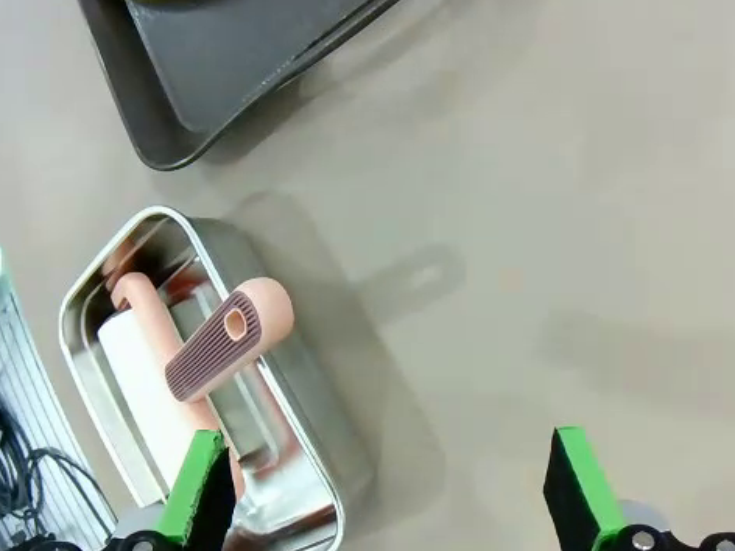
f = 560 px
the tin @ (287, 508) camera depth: 30.0 centimetres
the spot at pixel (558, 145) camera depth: 22.9 centimetres
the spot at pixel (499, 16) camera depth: 23.5 centimetres
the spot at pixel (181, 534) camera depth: 9.6 centimetres
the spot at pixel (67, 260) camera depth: 37.0 centimetres
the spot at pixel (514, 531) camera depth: 24.9 centimetres
